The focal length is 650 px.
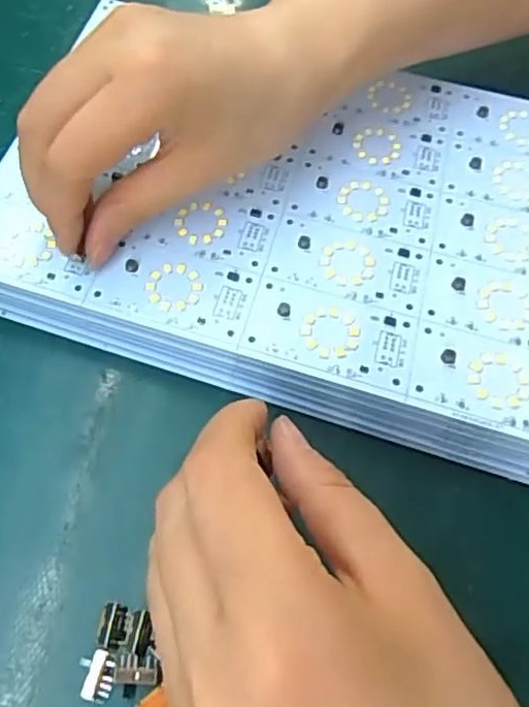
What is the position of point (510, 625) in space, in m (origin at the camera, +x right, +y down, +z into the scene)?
(0.081, 0.089, 0.236)

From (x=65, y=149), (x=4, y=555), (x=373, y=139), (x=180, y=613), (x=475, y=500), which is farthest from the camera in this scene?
(x=373, y=139)

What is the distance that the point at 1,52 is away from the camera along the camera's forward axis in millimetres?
315

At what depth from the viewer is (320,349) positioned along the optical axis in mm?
237

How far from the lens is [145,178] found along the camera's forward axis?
22.1 cm

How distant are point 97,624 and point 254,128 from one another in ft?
0.57

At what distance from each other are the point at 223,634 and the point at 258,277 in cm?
14.0

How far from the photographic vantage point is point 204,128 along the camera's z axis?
21.1 cm

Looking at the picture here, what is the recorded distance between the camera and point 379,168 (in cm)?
27.7

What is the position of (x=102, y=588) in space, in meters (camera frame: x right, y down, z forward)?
(-0.055, 0.078, 0.222)

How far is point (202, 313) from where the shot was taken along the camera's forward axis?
0.24m

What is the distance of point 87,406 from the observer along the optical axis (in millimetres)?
248

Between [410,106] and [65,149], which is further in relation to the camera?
[410,106]

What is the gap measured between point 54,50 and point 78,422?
0.20 metres

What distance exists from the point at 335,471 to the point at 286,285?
88 mm

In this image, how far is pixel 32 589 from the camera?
221 mm

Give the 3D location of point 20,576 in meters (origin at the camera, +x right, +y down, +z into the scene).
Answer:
(-0.083, 0.074, 0.222)

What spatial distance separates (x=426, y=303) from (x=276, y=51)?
0.11m

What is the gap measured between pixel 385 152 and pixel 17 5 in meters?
0.23

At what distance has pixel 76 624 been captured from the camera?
21.7cm

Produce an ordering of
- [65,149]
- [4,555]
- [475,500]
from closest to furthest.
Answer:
[65,149], [4,555], [475,500]

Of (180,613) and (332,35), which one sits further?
(332,35)

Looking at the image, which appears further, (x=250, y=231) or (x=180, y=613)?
(x=250, y=231)
